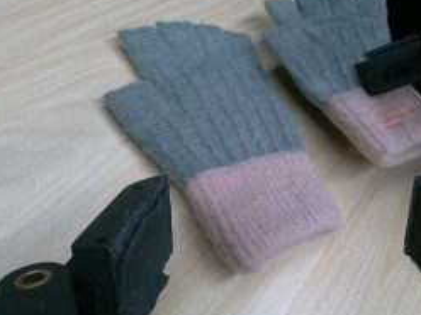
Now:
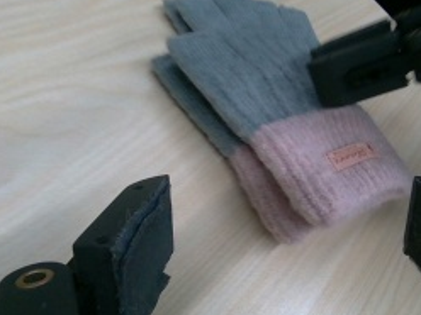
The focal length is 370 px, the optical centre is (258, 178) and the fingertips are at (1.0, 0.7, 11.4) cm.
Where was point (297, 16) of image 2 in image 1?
[241, 40]
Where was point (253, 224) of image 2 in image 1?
[211, 254]
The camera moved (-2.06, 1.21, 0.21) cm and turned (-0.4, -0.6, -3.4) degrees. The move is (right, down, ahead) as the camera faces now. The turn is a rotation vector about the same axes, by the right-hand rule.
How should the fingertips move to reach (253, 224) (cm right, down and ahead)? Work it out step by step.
Same point in image 1: (211, 254)
Lens distortion: small
Corrected for the turn = (211, 254) rotated by (0.4, 0.6, 3.4) degrees = (211, 248)
Parallax in x = 211 - 253 = -42 px
Pixels from centre = 211 - 258 = -47 px
Depth = (focal length * move right - pixels from centre * move ahead) / parallax = (370 * (-2.06) - (-47) * 0.21) / (-42) = (-762.2 - (-9.87)) / (-42) = -752.33 / (-42) = 17.9 cm
Right of the camera = (x - centre x) * depth / focal length = (253 - 258) * 17.9 / 370 = -0.2 cm
Down from the camera = (y - centre y) * depth / focal length = (224 - 178) * 17.9 / 370 = 2.2 cm
Offset = (right, down, depth) - fingertips = (-0.2, 2.2, 17.9) - (1.0, 0.7, 11.4) = (-1.2, 1.5, 6.5) cm
Is that point where the fingertips would close? no
